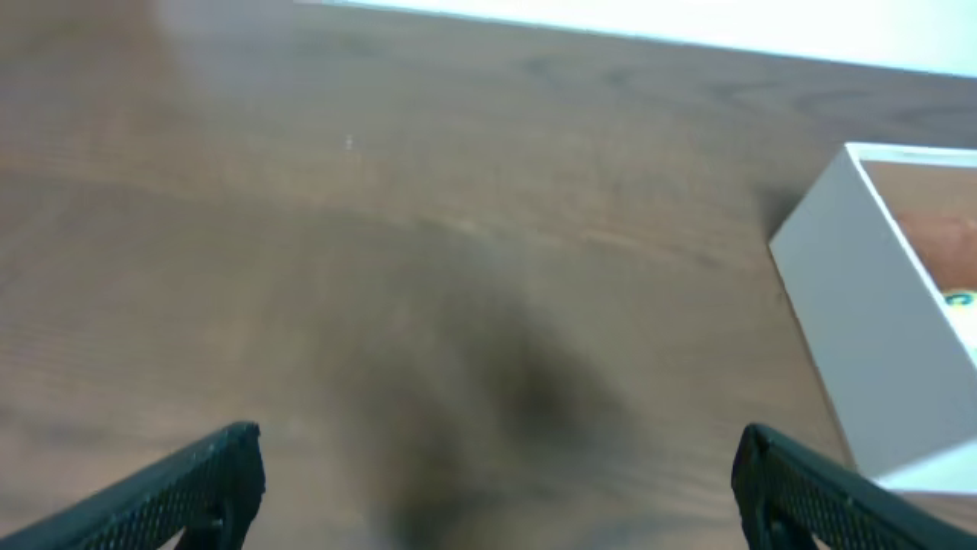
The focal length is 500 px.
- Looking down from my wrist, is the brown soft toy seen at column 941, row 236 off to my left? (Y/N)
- N
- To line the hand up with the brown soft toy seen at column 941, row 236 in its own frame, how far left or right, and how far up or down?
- right by 264 millimeters, down by 34 millimeters
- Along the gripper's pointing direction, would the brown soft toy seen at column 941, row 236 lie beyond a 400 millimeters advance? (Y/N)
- N
